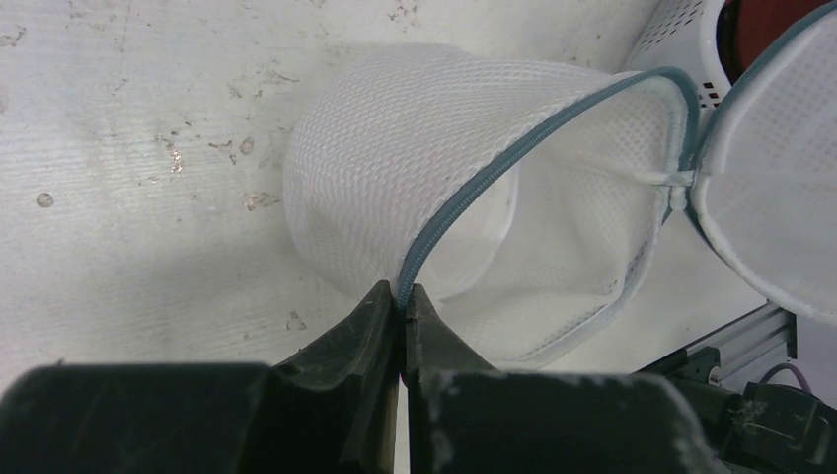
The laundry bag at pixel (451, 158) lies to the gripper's right.
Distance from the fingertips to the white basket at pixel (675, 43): 328 millimetres.
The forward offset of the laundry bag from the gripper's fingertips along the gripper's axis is 24 millimetres.
